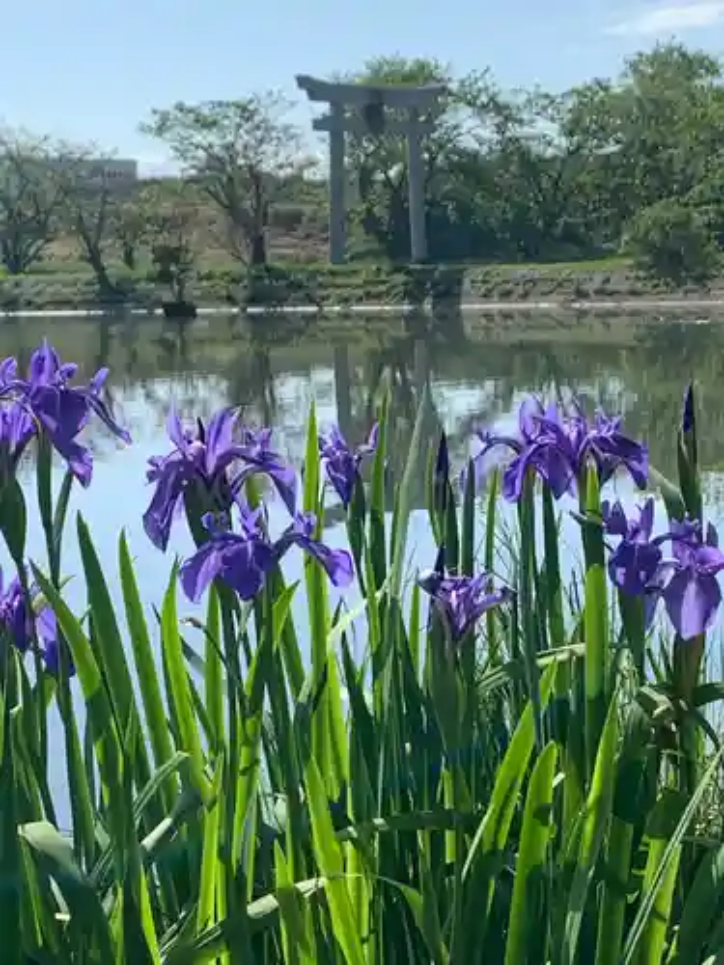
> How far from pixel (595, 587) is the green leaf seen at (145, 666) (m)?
roughly 0.4 meters
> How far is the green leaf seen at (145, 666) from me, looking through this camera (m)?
roughly 1.8 meters
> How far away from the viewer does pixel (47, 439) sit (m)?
roughly 1.7 meters
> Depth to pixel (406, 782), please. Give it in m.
roughly 1.8 meters
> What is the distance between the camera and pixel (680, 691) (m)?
roughly 1.8 meters
